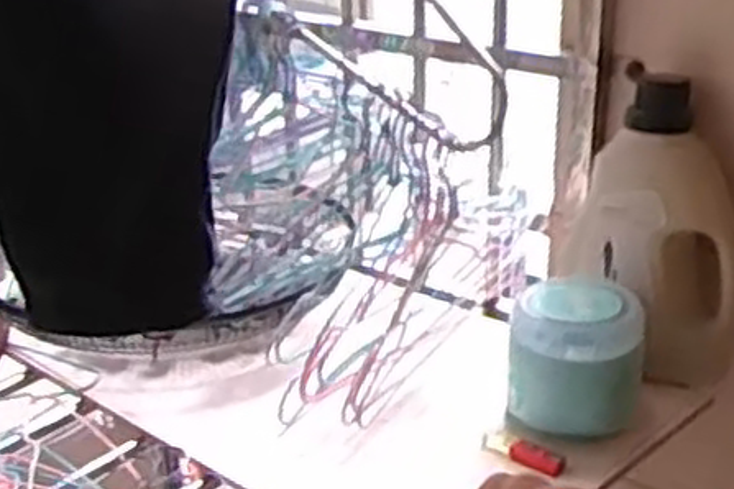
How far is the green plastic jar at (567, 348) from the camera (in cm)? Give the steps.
Opposite edges: (575, 277), (575, 439)
Real span ≈ 14.9 cm
Span in pixels = 439 - 277 = 162 px
Focal length ≈ 1120 px
Distance = focal length * real span / span in pixels = 1120 * 14.9 / 162 = 103.0 cm
